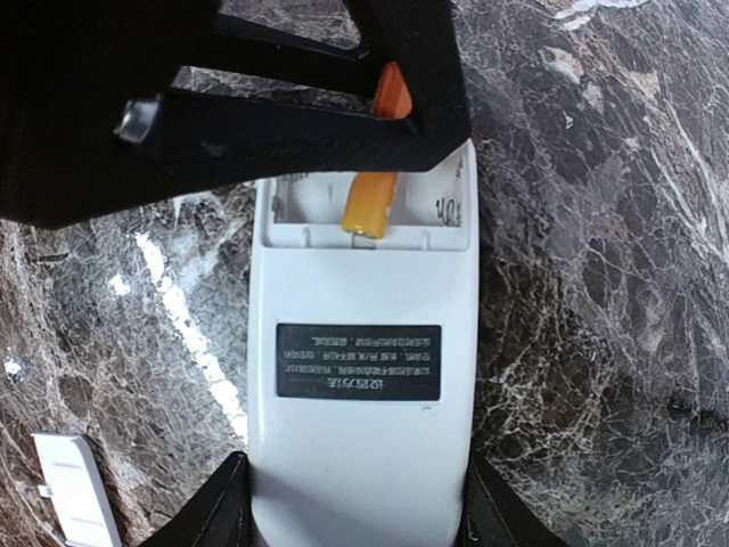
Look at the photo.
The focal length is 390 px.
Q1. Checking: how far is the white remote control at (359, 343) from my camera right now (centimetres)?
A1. 8.5 cm

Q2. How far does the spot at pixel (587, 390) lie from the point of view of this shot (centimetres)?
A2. 9.8 cm

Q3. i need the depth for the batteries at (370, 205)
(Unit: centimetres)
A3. 8.4 cm

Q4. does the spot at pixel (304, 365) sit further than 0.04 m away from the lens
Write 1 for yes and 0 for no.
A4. 1

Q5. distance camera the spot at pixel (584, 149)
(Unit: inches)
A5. 4.0 in

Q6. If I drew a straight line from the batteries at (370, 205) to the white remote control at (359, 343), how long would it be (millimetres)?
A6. 30 mm

